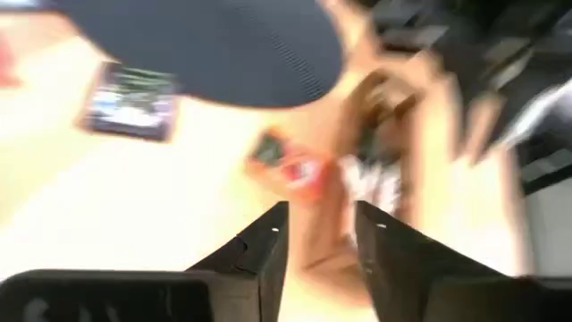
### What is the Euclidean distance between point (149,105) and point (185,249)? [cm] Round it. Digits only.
14

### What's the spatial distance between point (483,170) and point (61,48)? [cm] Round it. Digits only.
57

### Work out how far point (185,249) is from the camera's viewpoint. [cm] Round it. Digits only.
21

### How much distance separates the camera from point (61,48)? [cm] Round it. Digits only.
26

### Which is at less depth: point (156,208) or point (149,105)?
point (156,208)

